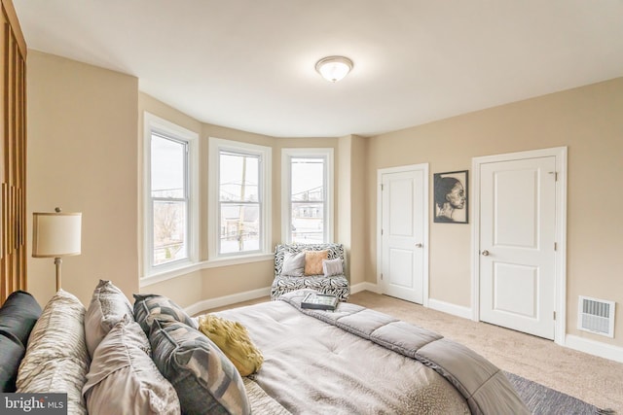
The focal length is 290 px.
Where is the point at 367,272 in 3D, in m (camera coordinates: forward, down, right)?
(4.95, 1.10, 0.94)

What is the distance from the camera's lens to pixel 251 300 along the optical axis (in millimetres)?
4352

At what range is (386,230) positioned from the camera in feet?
15.3

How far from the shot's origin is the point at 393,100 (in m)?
3.24

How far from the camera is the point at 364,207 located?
4.94 metres

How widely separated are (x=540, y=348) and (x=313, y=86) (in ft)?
11.3

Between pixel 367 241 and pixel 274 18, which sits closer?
pixel 274 18

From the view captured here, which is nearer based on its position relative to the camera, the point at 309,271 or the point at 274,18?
the point at 274,18

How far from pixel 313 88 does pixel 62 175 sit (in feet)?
7.44

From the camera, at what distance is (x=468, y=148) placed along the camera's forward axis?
12.1 ft

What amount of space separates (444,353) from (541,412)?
1.23m

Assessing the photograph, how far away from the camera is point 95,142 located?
7.99ft

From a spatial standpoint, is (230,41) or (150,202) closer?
(230,41)

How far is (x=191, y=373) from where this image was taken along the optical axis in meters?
0.96

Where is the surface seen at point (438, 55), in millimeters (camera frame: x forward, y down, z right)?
(2283, -1182, 989)

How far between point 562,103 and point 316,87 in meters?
2.50

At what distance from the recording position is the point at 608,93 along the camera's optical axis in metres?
2.72

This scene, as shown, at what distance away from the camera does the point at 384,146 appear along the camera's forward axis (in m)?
4.68

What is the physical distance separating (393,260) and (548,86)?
2831 millimetres

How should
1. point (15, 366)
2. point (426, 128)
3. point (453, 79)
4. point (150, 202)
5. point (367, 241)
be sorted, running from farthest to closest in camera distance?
1. point (367, 241)
2. point (426, 128)
3. point (150, 202)
4. point (453, 79)
5. point (15, 366)

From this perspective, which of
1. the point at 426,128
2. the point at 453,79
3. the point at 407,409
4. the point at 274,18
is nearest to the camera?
the point at 407,409

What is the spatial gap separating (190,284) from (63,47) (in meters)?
2.72

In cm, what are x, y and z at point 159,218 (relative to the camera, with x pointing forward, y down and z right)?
(343, 13, -178)
